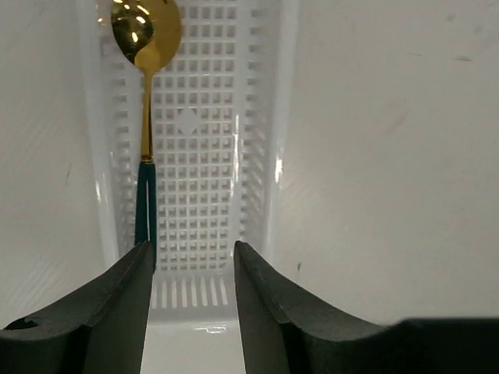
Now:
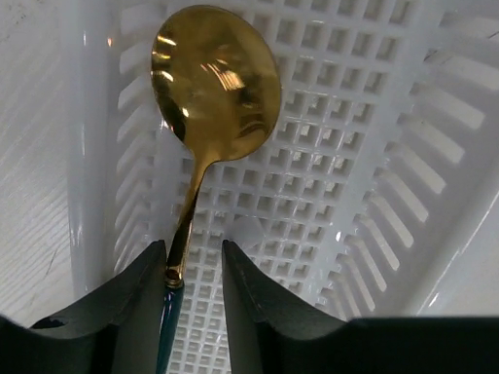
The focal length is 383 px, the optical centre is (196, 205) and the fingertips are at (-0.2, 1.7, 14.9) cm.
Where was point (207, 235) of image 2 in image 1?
[164, 127]
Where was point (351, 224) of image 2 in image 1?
[246, 102]
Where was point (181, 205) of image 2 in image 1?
[143, 109]
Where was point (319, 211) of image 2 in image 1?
[226, 98]
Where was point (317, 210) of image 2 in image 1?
[224, 97]
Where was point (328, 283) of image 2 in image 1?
[244, 148]
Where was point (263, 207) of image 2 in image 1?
[192, 101]
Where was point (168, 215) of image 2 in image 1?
[137, 118]
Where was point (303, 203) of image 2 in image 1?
[215, 93]
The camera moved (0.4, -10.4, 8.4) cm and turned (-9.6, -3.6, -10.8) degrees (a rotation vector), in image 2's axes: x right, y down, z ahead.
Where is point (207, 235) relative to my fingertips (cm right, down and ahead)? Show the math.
Match in image 1: (164, 127)
Lens distortion: small
With the camera's turn undone = (164, 127) rotated by (9.6, 3.6, 10.8) degrees = (209, 55)
Parallax in y = 55 - 235 = -180 px
Pixels from centre = 55 - 205 = -150 px
Depth = (focal length · move down - pixels from centre · move ahead) / parallax = (383 · (-10.4) - (-150) · 8.4) / (-180) = (-3983.2 - (-1260)) / (-180) = -2723.2 / (-180) = 15.1 cm
Right of the camera = (x - centre x) · depth / focal length = (207 - 196) · 15.1 / 383 = 0.4 cm
Down from the camera = (y - centre y) · depth / focal length = (235 - 205) · 15.1 / 383 = 1.2 cm
From the fingertips = (right, down, depth) - fingertips = (0.4, 1.2, 15.1) - (-0.2, 1.7, 14.9) = (0.6, -0.5, 0.2) cm
Between the fingers? maybe
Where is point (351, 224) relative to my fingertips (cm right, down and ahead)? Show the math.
Match in image 1: (246, 102)
Lens distortion: small
With the camera's turn undone = (246, 102) rotated by (9.6, 3.6, 10.8) degrees = (301, 43)
Parallax in y = 43 - 224 = -181 px
Pixels from centre = 43 - 205 = -162 px
Depth = (focal length · move down - pixels from centre · move ahead) / parallax = (383 · (-10.4) - (-162) · 8.4) / (-181) = (-3983.2 - (-1360.8)) / (-181) = -2622.4 / (-181) = 14.5 cm
Right of the camera = (x - centre x) · depth / focal length = (351 - 196) · 14.5 / 383 = 5.9 cm
Down from the camera = (y - centre y) · depth / focal length = (224 - 205) · 14.5 / 383 = 0.7 cm
From the fingertips = (right, down, depth) - fingertips = (5.9, 0.7, 14.5) - (-0.2, 1.7, 14.9) = (6.1, -1.0, -0.4) cm
Between the fingers? no
